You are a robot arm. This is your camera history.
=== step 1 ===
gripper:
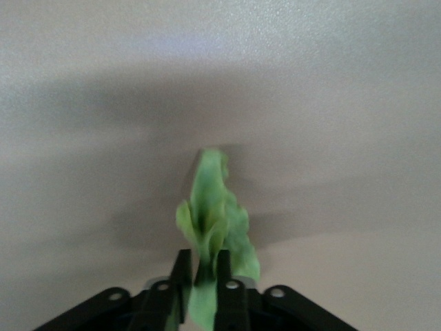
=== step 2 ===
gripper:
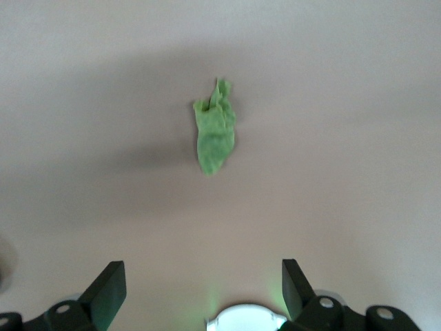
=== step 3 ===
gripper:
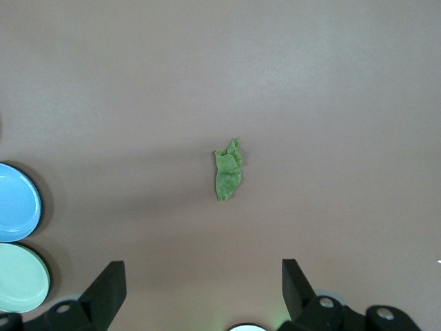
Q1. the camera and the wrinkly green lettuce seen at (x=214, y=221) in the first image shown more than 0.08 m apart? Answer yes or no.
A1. yes

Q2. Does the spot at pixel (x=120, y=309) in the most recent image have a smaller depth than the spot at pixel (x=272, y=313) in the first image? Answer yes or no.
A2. no

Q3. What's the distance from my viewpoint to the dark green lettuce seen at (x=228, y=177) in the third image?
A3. approximately 0.586 m

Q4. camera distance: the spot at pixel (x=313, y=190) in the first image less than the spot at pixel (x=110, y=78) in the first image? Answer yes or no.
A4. no

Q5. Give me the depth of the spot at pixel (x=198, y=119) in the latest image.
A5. approximately 0.576 m

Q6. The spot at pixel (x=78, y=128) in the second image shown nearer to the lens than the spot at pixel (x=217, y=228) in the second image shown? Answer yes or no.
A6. yes

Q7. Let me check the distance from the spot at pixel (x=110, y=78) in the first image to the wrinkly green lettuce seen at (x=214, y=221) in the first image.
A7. approximately 0.091 m

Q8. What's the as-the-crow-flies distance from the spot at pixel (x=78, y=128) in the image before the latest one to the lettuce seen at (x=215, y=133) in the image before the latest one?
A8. approximately 0.206 m

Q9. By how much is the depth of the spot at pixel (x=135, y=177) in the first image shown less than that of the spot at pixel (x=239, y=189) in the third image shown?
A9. 0.449 m

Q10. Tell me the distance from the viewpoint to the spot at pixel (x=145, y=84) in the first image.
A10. approximately 0.139 m

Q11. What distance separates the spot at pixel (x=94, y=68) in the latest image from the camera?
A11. approximately 0.564 m

